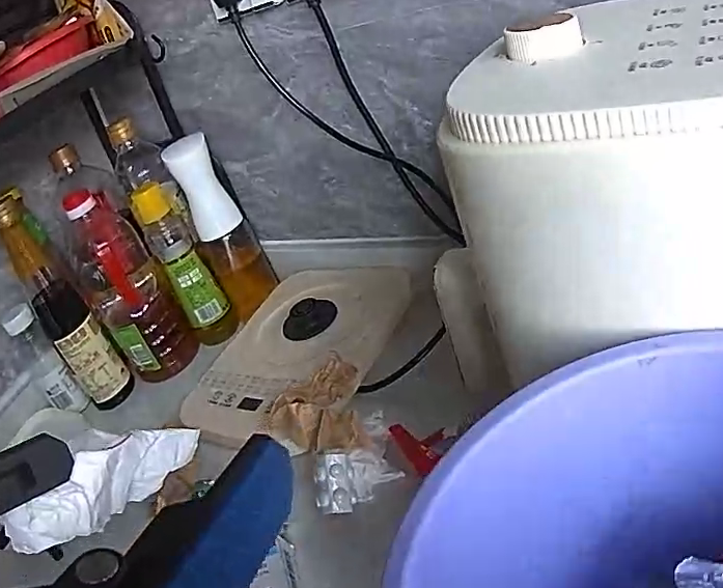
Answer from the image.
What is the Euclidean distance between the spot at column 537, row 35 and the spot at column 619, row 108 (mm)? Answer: 92 millimetres
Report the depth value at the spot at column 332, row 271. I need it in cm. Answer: 66.3 centimetres
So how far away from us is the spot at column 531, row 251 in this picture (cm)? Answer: 24.9 centimetres
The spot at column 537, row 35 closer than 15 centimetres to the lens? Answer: no
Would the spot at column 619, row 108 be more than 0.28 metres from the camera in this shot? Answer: no
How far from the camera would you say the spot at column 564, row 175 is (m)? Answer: 0.218 metres
